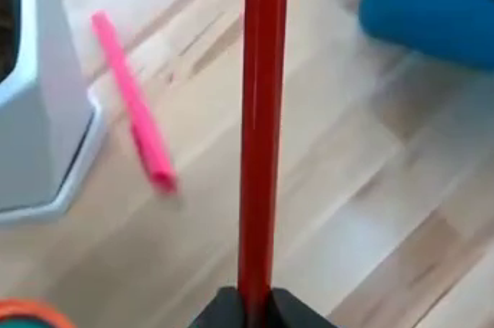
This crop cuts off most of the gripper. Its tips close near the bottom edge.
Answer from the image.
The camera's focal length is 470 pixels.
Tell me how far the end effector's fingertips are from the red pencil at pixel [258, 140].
0.042 meters
